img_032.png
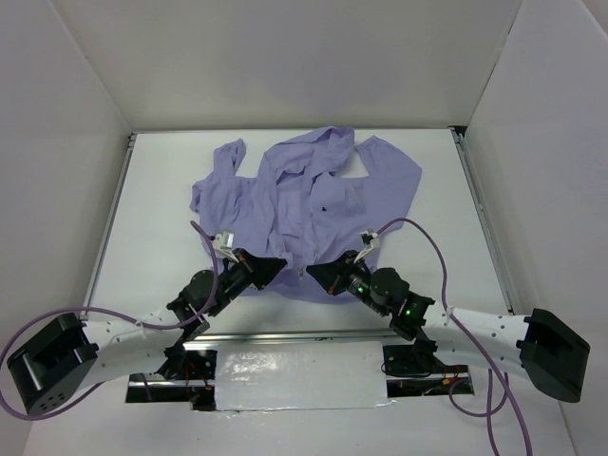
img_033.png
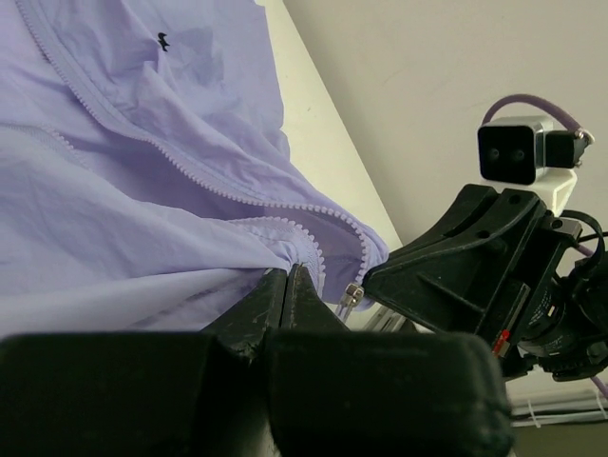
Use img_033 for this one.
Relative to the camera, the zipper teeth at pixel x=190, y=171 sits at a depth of 10 inches.
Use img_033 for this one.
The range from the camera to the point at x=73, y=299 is 7 inches.
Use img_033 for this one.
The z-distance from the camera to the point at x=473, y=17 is 25 inches.
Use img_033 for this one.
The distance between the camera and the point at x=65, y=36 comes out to 11 inches.
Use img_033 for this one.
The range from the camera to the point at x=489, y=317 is 9 inches.
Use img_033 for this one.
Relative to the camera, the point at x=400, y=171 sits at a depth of 29 inches.
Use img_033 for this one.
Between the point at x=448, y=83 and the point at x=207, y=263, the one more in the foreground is the point at x=207, y=263.
